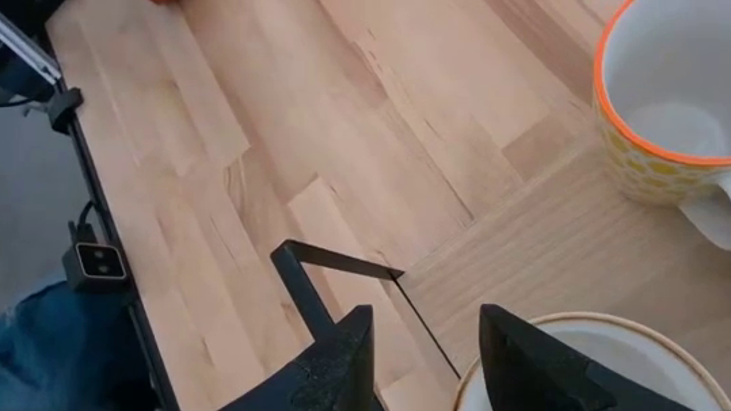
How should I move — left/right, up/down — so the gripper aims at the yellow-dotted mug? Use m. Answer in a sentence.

The alignment correction needed for the yellow-dotted mug in the gripper frame is 0.147 m to the right and 0.065 m up.

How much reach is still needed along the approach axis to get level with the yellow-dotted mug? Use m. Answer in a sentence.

Along where the gripper points, the separation between its tips and the yellow-dotted mug is 0.138 m.

